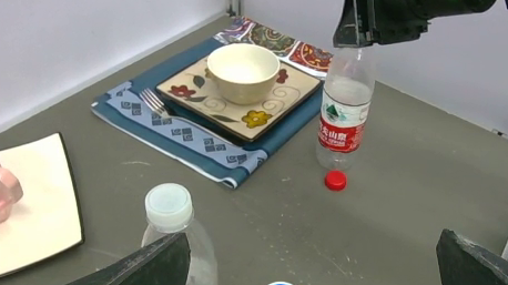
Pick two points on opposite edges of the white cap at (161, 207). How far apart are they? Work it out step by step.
Actual size ≈ 3.2 cm
Opposite edges: (145, 207), (192, 207)
Size in pixels = 192 - 145 = 47 px
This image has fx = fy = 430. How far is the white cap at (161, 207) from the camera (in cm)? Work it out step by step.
Distance from the camera = focal length · actual size / size in pixels = 430 · 3.2 / 47 = 29.3 cm
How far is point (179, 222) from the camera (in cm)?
30.7
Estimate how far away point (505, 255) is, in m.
0.587
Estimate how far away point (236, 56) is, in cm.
73.6
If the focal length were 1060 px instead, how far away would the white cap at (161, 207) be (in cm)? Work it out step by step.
Distance from the camera = focal length · actual size / size in pixels = 1060 · 3.2 / 47 = 72.2 cm
